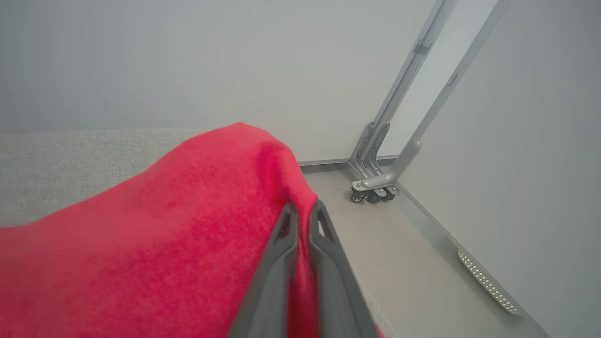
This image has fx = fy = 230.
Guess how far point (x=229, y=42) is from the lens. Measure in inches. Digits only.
17.3
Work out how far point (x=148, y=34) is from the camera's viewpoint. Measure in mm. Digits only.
383
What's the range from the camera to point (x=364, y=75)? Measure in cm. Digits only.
60.5
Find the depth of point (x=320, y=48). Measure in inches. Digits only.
20.2
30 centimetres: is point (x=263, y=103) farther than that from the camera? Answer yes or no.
Yes.
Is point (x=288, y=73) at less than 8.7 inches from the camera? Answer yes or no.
No.
